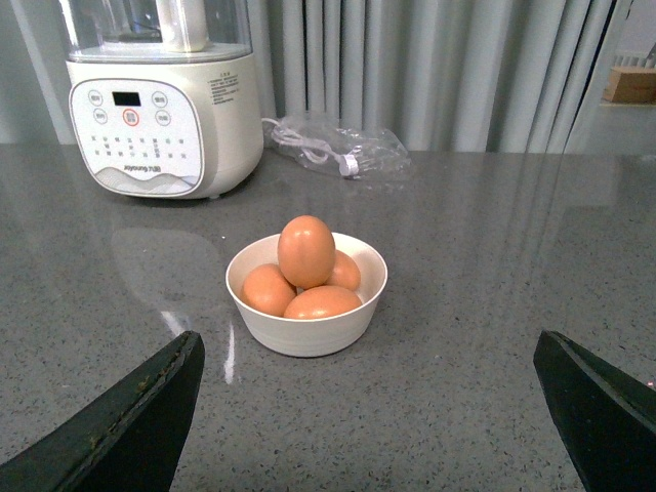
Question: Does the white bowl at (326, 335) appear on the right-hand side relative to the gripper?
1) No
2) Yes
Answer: 1

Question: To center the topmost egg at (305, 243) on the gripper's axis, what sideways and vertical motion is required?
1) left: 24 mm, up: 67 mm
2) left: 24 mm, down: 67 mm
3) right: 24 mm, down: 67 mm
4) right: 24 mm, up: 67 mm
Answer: 2

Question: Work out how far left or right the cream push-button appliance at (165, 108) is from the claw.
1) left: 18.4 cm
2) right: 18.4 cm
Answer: 1

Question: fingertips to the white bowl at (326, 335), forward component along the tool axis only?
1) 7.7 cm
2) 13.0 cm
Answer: 2

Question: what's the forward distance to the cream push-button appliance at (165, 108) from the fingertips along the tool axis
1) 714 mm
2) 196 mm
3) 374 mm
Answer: 3

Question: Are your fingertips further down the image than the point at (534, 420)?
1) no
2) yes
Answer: 1

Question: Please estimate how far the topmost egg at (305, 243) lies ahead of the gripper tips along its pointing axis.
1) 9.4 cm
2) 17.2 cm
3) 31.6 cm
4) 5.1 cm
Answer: 2

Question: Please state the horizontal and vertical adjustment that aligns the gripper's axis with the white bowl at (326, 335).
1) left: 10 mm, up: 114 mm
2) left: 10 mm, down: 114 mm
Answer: 2

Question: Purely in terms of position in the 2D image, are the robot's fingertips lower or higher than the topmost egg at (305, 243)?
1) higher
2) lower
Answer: 2

